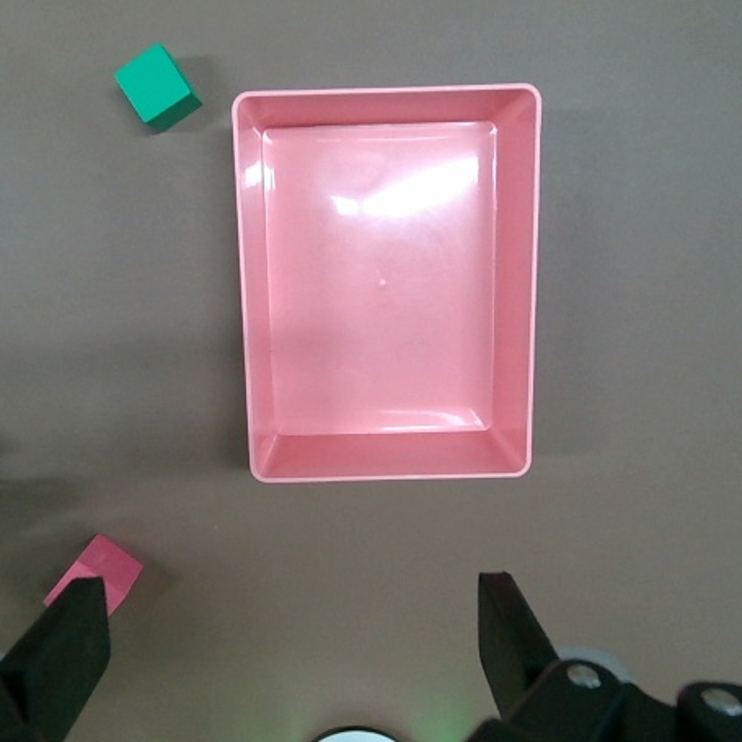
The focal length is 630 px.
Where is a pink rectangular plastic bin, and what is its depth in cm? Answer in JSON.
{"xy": [387, 203], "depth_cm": 59.4}
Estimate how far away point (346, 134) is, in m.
0.582
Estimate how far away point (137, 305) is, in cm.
61.7
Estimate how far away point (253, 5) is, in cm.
56.3
